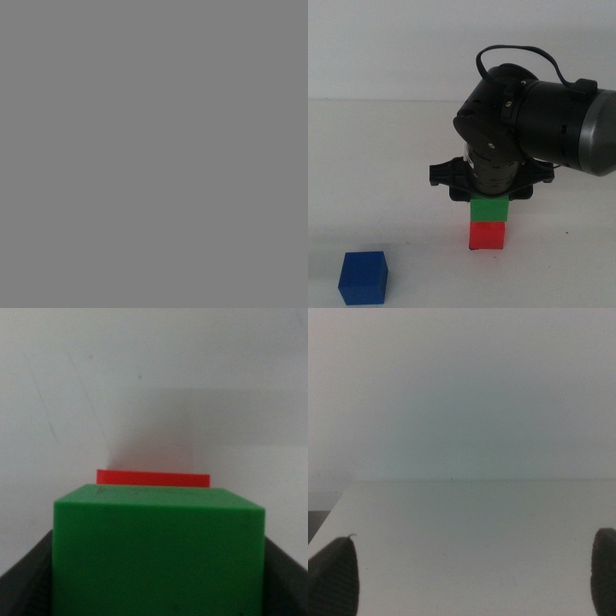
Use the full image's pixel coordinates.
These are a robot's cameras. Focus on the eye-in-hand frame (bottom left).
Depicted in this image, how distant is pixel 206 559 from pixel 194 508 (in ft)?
0.040

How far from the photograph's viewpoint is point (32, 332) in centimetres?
20.8

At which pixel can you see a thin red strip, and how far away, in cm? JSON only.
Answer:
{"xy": [153, 478], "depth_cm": 19.8}

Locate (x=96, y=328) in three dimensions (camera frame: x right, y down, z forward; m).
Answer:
(-0.032, -0.074, 0.212)

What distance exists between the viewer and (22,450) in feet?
0.668

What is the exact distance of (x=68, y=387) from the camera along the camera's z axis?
208 millimetres

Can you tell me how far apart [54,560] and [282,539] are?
0.152 metres

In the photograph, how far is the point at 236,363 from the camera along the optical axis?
218 mm

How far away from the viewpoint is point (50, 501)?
0.668ft

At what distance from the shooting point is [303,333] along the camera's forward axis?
0.732 ft

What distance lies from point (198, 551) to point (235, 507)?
0.044ft

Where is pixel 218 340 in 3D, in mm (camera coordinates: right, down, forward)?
(35, -67, 218)

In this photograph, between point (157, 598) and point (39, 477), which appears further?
point (39, 477)

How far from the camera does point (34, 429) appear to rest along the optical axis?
0.672 ft

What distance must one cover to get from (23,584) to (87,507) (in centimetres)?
2.2

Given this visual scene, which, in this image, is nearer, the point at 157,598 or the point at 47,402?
the point at 157,598

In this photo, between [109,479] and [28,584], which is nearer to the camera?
[28,584]

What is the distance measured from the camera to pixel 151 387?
8.38 inches
